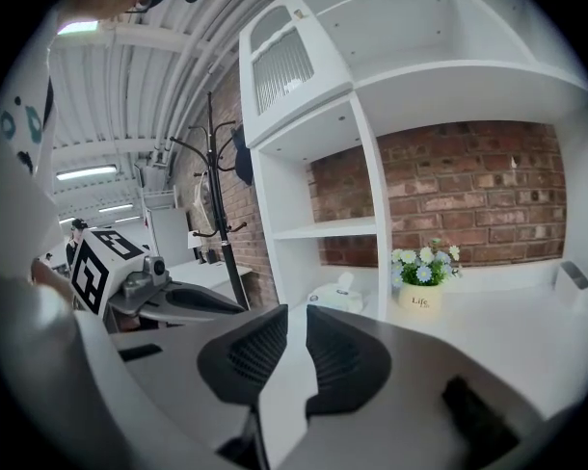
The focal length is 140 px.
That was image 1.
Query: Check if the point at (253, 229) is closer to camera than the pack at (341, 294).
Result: no
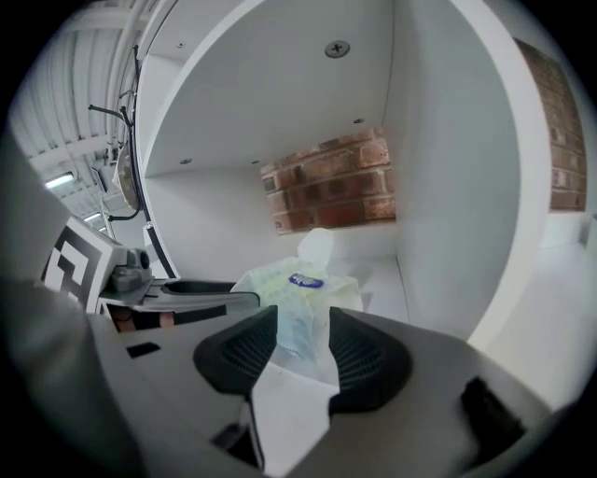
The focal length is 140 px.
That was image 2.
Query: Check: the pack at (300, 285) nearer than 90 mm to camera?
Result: no
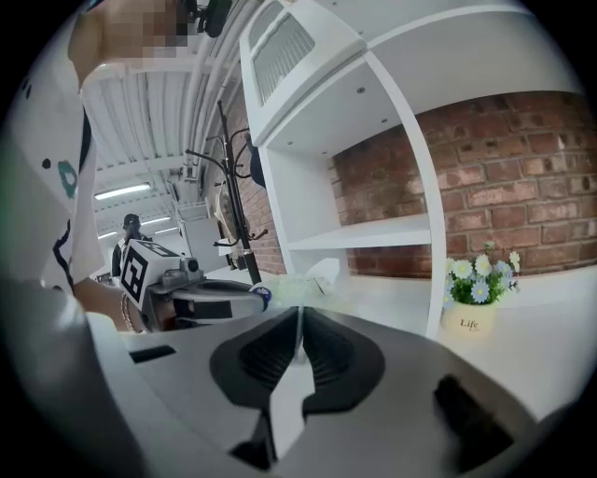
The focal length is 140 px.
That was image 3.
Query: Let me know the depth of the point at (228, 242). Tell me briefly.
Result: Maybe 1454 mm.
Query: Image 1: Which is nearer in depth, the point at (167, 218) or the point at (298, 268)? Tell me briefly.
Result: The point at (298, 268) is in front.
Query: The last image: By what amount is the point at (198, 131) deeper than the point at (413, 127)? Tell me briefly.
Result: 1196 mm more distance.
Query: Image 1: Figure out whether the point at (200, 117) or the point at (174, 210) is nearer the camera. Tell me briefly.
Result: It looks like the point at (200, 117) is nearer.
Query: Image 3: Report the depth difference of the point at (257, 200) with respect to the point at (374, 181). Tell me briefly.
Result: That's about 611 mm.
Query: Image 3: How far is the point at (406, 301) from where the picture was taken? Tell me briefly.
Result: That's 330 mm.
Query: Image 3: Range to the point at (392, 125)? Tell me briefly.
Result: Roughly 256 mm from the viewpoint.
